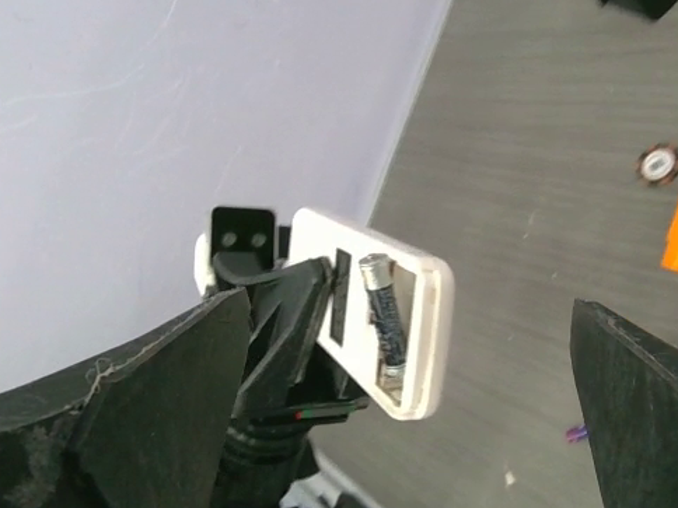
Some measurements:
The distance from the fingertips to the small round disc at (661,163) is 439 mm.
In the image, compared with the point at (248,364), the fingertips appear higher.
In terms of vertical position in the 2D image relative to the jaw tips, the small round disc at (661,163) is further up.
